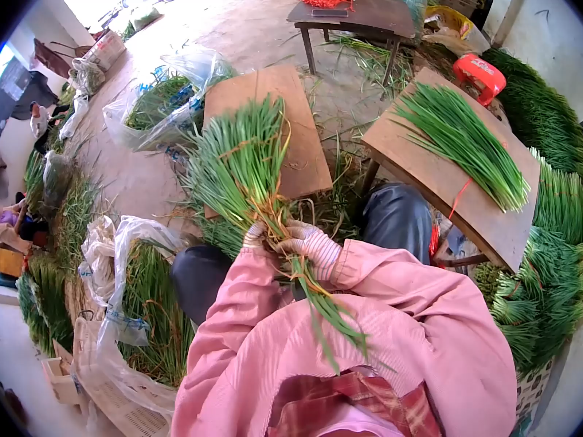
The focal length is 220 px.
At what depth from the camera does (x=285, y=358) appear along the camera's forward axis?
0.19 m

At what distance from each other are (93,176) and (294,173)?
192.6 centimetres

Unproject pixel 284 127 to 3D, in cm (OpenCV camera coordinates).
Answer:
(-2.3, -25.7, 59.5)

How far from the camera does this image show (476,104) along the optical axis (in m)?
0.48

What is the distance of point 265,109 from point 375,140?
35.3 centimetres

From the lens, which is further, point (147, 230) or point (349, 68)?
point (349, 68)

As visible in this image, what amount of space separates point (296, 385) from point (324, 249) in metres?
0.26

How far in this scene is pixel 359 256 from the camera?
1.216ft

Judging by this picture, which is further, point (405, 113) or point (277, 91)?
point (277, 91)

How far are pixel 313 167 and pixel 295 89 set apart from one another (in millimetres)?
312

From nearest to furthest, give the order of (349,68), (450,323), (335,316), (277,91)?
(450,323) → (335,316) → (277,91) → (349,68)

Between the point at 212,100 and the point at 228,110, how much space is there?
0.14 metres

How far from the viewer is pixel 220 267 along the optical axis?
51.2 centimetres

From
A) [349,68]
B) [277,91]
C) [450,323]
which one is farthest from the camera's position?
[349,68]

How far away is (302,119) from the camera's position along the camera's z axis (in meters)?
0.61

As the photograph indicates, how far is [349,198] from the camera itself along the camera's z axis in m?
0.90

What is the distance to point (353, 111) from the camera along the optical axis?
1.01m

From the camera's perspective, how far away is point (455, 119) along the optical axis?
1.470 ft

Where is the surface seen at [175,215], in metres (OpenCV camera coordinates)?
(-0.594, -0.018, 1.035)

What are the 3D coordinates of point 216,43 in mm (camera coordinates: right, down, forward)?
(-693, -1578, 1466)

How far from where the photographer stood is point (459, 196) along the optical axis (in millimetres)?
447

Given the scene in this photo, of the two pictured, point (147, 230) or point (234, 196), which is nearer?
point (234, 196)

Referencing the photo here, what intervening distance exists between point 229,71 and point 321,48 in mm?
863
